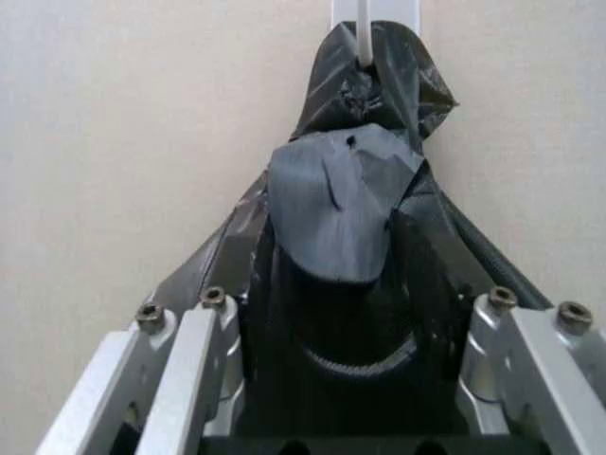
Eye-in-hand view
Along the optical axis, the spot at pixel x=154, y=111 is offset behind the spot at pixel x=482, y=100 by 8.3 cm.
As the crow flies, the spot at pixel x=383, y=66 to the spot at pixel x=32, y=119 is 34.8 cm.
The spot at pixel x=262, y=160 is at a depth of 21.2 cm.
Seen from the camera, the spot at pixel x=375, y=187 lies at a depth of 12.7 cm.
